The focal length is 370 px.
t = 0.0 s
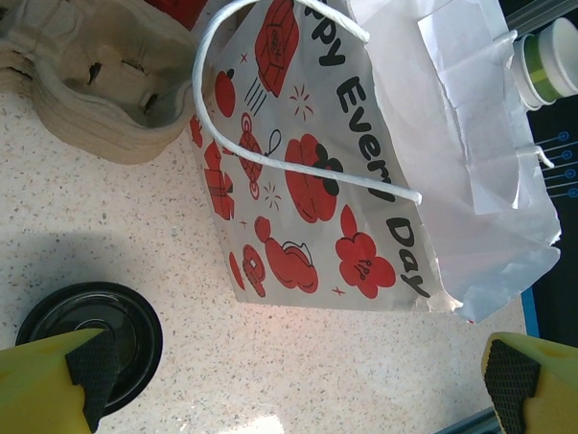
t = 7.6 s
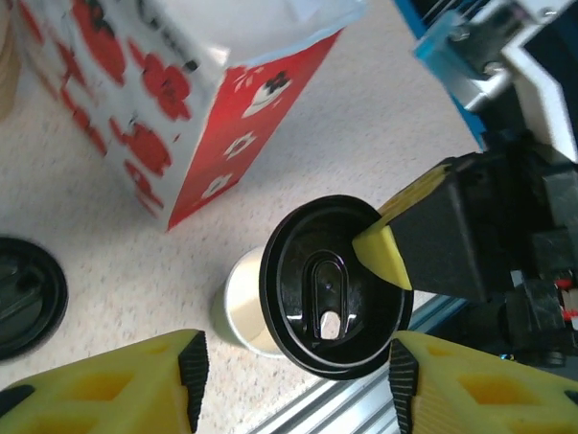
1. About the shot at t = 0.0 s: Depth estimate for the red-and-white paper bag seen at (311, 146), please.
221 mm
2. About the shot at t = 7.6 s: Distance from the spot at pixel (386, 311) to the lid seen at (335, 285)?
32 mm
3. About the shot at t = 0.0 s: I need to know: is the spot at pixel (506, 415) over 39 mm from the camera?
yes
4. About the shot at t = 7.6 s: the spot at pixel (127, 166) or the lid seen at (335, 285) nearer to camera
the lid seen at (335, 285)
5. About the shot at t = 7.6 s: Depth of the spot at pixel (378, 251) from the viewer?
186 mm
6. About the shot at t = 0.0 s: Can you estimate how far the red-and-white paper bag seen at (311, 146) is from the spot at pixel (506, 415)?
166 mm
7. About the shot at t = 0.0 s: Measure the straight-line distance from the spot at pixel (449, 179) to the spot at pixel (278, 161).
173 mm
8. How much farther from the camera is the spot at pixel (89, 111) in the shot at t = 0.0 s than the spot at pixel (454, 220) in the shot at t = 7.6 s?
81 mm
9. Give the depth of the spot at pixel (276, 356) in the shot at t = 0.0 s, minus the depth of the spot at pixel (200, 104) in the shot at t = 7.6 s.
211 mm
